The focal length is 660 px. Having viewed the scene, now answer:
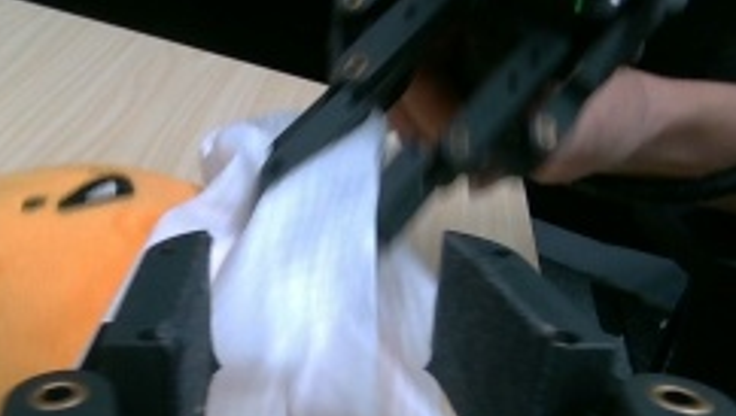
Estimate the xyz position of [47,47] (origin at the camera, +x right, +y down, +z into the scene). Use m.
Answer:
(-0.216, -0.110, 0.424)

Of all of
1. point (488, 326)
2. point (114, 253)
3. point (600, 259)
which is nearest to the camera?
point (488, 326)

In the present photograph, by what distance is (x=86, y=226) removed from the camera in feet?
0.48

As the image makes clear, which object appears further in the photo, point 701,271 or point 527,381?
point 701,271

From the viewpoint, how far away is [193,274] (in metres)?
0.09

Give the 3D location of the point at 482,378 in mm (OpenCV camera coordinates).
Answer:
(15, 22, 89)

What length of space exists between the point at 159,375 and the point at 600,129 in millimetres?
233

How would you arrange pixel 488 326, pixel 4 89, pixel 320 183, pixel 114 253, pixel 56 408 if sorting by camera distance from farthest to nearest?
pixel 4 89 > pixel 320 183 > pixel 114 253 > pixel 488 326 > pixel 56 408

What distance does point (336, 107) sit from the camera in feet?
0.57

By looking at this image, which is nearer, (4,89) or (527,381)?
(527,381)

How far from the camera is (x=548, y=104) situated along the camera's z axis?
18.5 centimetres

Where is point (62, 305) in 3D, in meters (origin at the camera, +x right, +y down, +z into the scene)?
(-0.060, 0.019, 0.121)

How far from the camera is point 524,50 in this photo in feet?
0.61

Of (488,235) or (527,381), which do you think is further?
(488,235)

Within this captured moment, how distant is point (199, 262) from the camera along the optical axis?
0.09 metres

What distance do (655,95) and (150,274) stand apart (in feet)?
0.86

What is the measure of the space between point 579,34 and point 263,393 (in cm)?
13.3

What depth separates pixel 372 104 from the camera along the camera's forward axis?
0.594 feet

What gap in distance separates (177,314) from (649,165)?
0.28 m

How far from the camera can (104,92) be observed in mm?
399

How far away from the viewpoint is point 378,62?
0.584 ft

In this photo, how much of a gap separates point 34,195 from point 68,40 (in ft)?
1.08

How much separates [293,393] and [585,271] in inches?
61.23
